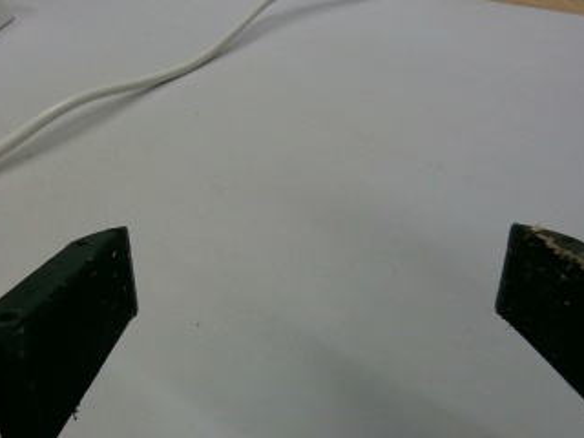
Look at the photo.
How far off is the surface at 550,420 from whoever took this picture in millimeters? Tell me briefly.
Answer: It's about 132 millimeters away.
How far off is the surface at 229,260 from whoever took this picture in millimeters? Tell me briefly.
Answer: It's about 175 millimeters away.
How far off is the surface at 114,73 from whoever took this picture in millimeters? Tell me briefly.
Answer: It's about 284 millimeters away.
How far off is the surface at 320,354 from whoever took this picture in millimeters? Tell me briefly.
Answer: It's about 147 millimeters away.
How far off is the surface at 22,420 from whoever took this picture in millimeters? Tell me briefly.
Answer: It's about 59 millimeters away.
